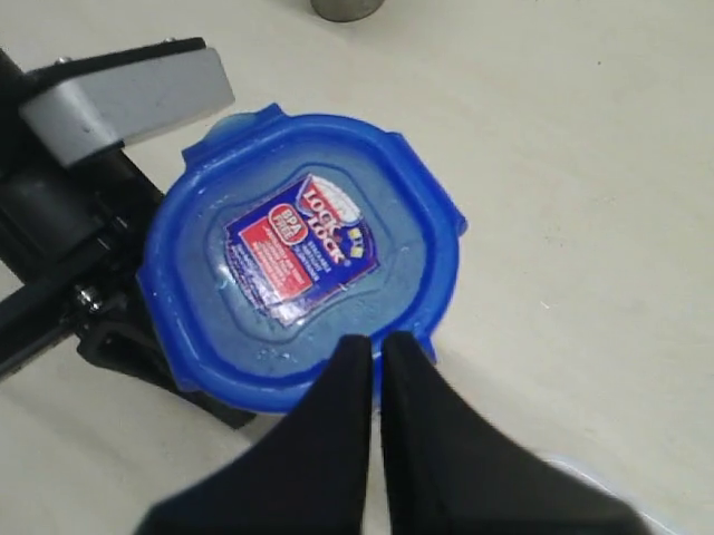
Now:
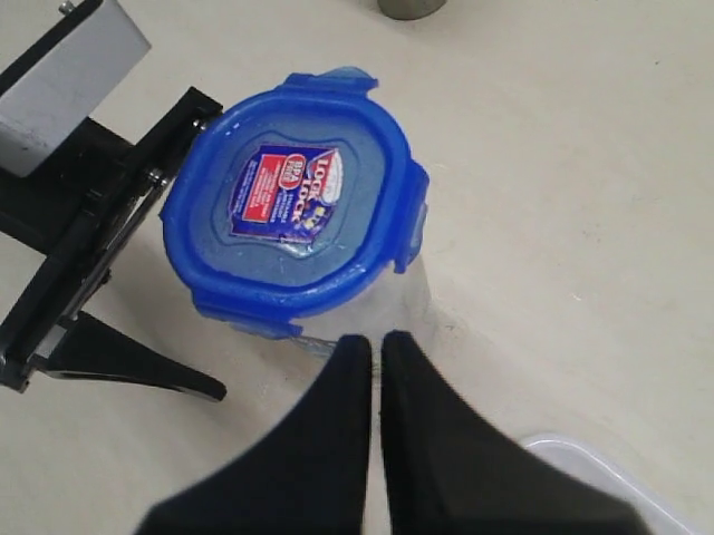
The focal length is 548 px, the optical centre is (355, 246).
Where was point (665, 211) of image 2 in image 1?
[622, 212]
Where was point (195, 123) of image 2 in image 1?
moved
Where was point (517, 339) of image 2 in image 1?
[491, 354]
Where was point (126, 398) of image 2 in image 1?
[61, 460]
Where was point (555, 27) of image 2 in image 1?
[496, 28]
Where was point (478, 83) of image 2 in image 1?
[425, 87]
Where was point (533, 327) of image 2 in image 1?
[506, 339]
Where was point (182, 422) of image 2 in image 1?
[130, 482]
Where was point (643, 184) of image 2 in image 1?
[598, 186]
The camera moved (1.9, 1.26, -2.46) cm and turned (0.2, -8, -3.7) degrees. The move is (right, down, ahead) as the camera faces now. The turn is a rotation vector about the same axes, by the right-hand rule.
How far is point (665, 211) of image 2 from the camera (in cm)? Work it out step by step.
In image 1: (622, 212)
Lens distortion: small
Without the rotation = (622, 212) rotated by (-0.2, 8, 3.7) degrees = (726, 233)
Parallax in x = 726 − 665 = 61 px
Pixels from centre = 726 − 355 = 371 px
Depth = (focal length × move right − pixels from centre × move ahead) ÷ parallax = (548 × 1.9 − 371 × (-2.46)) ÷ 61 = (1041.2 − (-912.66)) ÷ 61 = 1953.86 ÷ 61 = 32.0 cm
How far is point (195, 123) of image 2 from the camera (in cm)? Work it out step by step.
In image 1: it moved, so can't triangulate
Depth ≈ 19.2 cm
